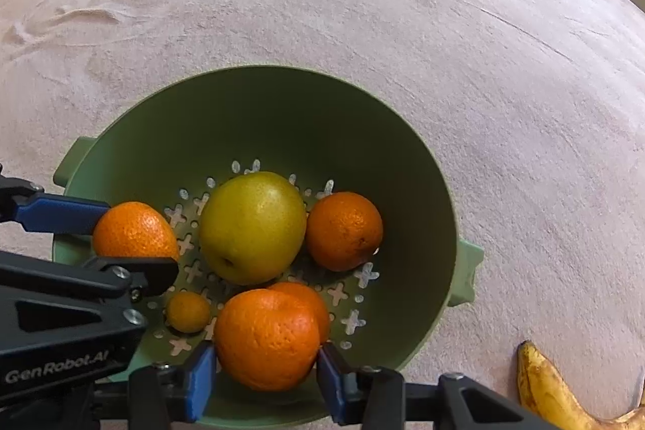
Measure the width of the big yellow-green fruit from the image. Report lengths in centimetres. -> Probably around 6.1 centimetres.
Which is closer to where the photo was taken from, the small orange near <266, 332> or the big yellow-green fruit? -> Should be the small orange.
